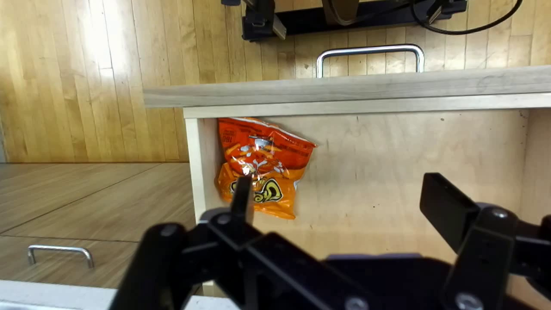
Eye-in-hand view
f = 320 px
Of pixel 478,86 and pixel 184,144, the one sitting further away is pixel 184,144.
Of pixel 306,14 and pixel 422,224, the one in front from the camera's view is pixel 422,224.
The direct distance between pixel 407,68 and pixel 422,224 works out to seventy-seven centimetres.
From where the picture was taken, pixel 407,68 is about one hundred one centimetres away.
